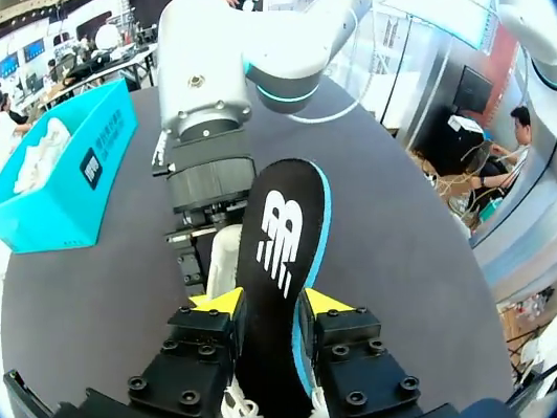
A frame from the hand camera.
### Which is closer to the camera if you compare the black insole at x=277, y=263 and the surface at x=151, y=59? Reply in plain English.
Comparing the black insole at x=277, y=263 with the surface at x=151, y=59, the nearer to the camera is the black insole at x=277, y=263.

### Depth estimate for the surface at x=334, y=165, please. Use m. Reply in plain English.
The depth of the surface at x=334, y=165 is 0.404 m.

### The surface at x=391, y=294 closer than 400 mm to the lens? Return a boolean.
true

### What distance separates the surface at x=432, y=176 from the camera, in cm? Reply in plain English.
From the lens, the surface at x=432, y=176 is about 153.6 cm away.

